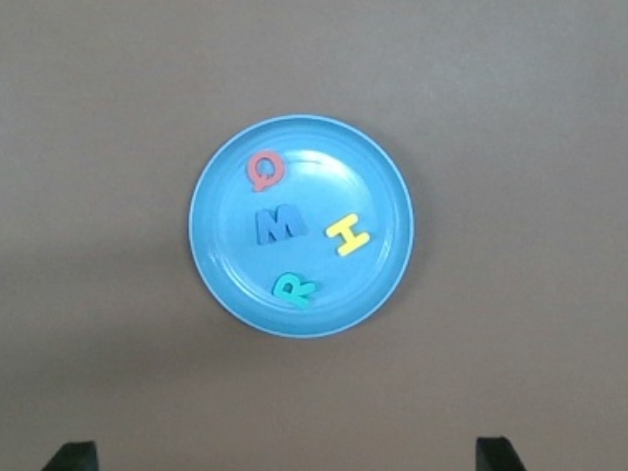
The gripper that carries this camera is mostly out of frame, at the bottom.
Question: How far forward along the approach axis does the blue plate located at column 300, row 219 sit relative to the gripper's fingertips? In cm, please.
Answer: approximately 42.0 cm

